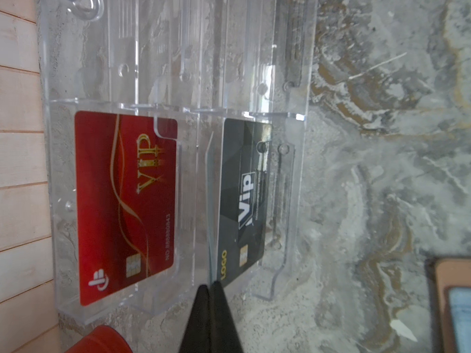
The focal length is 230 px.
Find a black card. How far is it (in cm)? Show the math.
Position in the image: (247, 136)
Opposite edges: (239, 275), (247, 121)
Span in pixels = √((247 − 239)² + (275 − 121)²) = 154 px
Physical span ≈ 8.3 cm
Distance = focal length × physical span / span in pixels = 230 × 8.3 / 154 = 12.4 cm
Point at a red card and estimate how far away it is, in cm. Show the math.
Position in the image: (125, 159)
Opposite edges: (125, 115), (130, 285)
Span in pixels = √((130 − 125)² + (285 − 115)²) = 170 px
Physical span ≈ 8.0 cm
Distance = focal length × physical span / span in pixels = 230 × 8.0 / 170 = 10.8 cm
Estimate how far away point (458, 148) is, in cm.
11.0
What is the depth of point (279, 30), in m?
0.15
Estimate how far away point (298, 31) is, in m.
0.14
